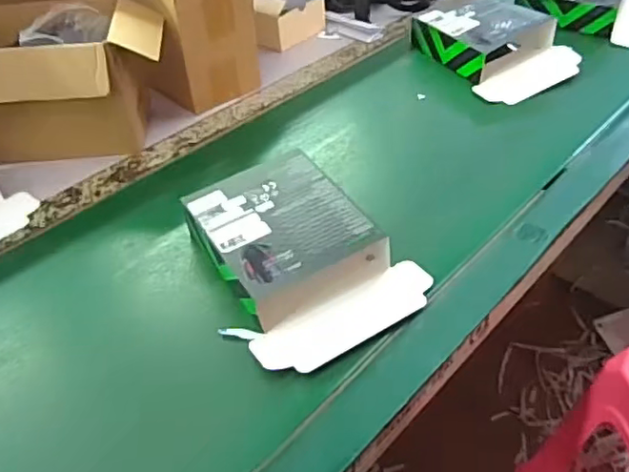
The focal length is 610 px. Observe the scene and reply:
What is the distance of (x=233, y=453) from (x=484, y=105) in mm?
618

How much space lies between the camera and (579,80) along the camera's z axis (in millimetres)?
960

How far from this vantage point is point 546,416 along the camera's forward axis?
137.9cm

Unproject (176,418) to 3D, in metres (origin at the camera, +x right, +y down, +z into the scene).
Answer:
(-0.146, 0.194, 0.668)

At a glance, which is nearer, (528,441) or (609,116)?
(609,116)

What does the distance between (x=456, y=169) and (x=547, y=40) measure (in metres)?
0.366

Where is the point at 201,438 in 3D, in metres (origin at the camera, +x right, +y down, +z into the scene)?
(-0.120, 0.216, 0.670)

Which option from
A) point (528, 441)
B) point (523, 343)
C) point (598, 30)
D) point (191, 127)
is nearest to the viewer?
point (191, 127)

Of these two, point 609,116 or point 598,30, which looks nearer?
point 609,116

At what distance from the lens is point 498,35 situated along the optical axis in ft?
3.101

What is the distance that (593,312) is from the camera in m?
1.595

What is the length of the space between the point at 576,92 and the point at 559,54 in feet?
0.320

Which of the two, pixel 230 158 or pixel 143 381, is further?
pixel 230 158

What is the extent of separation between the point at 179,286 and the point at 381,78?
20.06 inches

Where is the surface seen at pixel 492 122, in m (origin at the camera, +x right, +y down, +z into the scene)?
(0.267, -0.171, 0.893)

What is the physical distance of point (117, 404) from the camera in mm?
650

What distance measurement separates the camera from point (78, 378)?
25.20 inches

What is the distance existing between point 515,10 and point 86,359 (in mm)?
875

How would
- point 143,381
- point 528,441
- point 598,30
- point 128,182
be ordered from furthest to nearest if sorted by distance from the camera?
point 528,441, point 598,30, point 128,182, point 143,381

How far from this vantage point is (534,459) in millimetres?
1287

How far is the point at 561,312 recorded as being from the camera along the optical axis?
5.097ft

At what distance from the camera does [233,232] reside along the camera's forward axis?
650 millimetres

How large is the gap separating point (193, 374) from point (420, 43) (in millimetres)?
691
